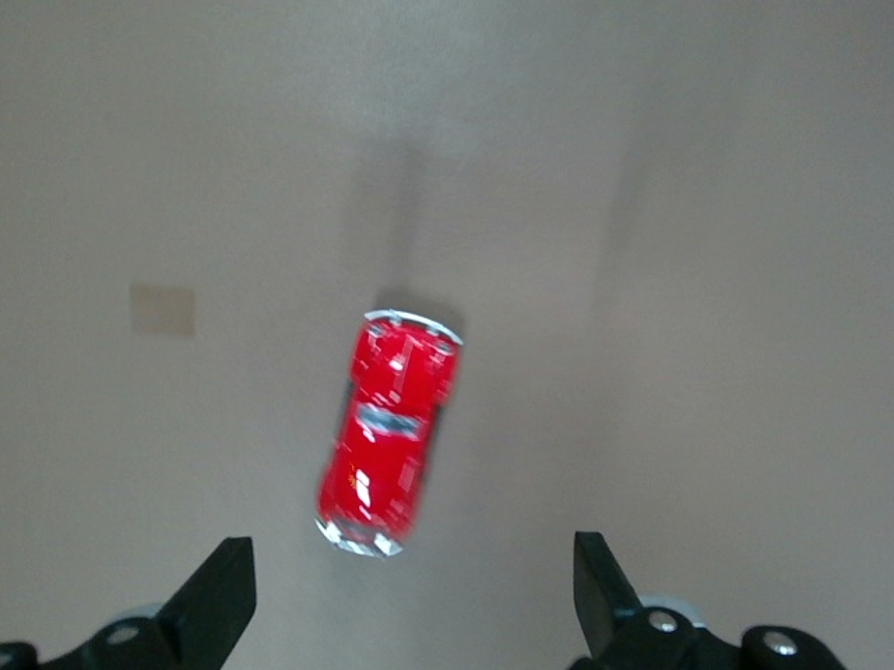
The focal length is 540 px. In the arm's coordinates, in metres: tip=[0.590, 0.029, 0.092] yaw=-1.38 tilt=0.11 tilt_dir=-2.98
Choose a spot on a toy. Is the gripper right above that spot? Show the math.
Toy: at (389, 434)
Spot straight below the gripper: (428, 446)
Offset right in the picture ≈ -0.017 m
Offset up in the picture ≈ 0.009 m
Picture right, in the arm's axes = (cos(yaw), sin(yaw)) = (cos(-1.38), sin(-1.38)) = (0.190, -0.982)
Picture up, in the arm's axes = (-sin(yaw), cos(yaw)) = (0.982, 0.190)
Move = offset right × picture right + offset up × picture up = -0.017 × (0.190, -0.982) + 0.009 × (0.982, 0.190) = (0.006, 0.018) m
Goal = tip + move = (0.590, 0.029) + (0.006, 0.018) = (0.596, 0.047) m
Length of the move = √(0.006² + 0.018²) = 0.019 m
Lined up (within 0.02 m)? 0.019 < 0.02, so yes
